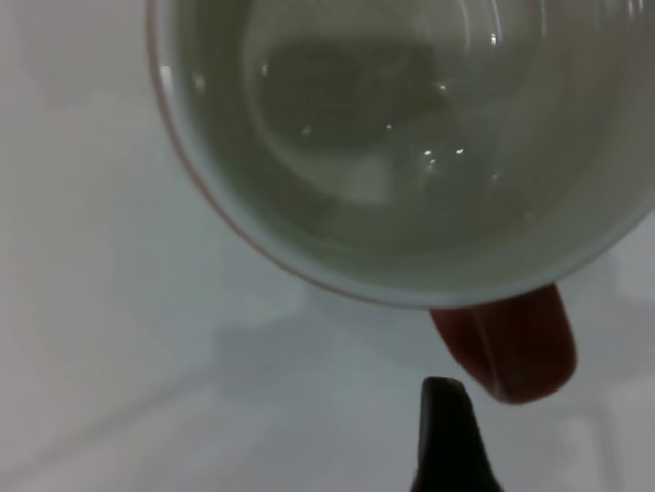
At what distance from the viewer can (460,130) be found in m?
0.18

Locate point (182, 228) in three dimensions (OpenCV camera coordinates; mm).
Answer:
(-39, -7, 176)

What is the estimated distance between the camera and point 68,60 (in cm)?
16.1

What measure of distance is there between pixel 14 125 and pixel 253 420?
4.25 inches

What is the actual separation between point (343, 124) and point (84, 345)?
0.321ft

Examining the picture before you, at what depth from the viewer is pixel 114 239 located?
0.572ft

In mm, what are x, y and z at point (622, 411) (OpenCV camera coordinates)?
(100, 53, 210)

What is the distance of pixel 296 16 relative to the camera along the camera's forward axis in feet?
0.54

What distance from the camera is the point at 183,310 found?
7.16 inches

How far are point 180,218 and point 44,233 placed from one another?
37 millimetres

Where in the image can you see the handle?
(513, 349)

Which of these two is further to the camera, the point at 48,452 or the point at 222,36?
the point at 48,452

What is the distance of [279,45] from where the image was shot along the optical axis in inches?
6.61

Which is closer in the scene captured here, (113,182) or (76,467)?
(113,182)

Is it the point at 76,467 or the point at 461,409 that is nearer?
the point at 461,409

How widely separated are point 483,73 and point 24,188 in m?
0.13

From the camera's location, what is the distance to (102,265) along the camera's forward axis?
0.18 meters

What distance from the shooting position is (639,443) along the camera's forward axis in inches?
8.42
